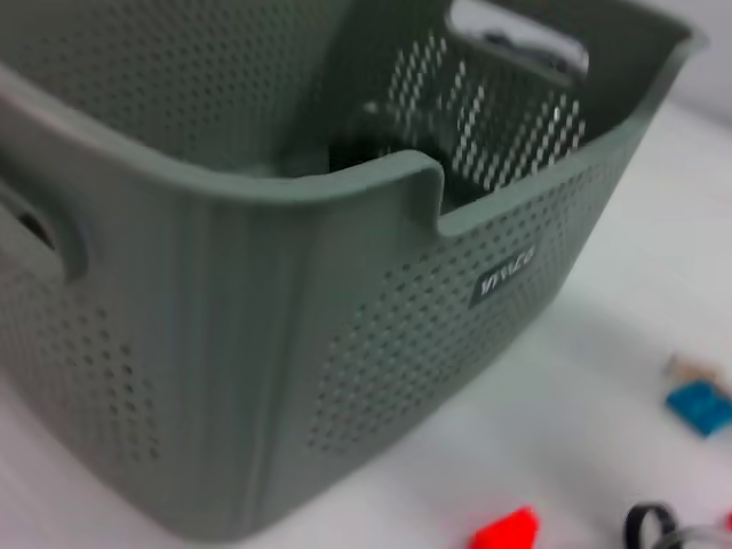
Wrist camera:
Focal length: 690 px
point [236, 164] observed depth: 51.9cm
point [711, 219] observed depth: 62.7cm
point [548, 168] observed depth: 29.5cm
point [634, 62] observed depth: 42.9cm
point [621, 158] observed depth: 39.5cm
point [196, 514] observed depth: 28.3cm
